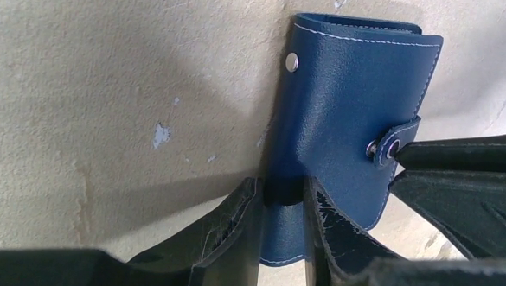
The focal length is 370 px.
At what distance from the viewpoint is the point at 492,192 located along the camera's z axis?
5.04 inches

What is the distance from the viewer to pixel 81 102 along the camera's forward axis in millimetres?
107

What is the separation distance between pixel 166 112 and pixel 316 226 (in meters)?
0.060

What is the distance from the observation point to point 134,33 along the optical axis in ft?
0.343

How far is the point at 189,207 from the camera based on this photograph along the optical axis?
146 mm

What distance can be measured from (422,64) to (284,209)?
85 mm

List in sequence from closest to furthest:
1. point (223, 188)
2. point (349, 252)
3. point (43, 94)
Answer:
point (349, 252)
point (43, 94)
point (223, 188)

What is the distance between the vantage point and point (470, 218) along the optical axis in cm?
14.0

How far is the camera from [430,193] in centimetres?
14.3

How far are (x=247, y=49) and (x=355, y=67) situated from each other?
40 mm

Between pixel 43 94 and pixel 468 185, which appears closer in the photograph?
pixel 43 94

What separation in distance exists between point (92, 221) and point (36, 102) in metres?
0.045

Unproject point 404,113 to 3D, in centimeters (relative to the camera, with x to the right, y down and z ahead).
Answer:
(6.9, -1.3, 16.1)

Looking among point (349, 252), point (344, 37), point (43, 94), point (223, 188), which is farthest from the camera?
point (223, 188)

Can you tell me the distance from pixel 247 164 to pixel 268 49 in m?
0.048

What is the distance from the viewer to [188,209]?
14.7 cm

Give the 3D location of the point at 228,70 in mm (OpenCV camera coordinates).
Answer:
(-8, -24, 125)

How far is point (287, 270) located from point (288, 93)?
112mm

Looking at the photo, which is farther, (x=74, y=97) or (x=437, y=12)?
(x=437, y=12)

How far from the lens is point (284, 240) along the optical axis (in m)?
0.160

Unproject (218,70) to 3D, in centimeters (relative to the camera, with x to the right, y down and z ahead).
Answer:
(-1.1, -2.4, 12.3)

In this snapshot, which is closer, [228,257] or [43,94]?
[228,257]

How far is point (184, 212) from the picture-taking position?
0.482ft
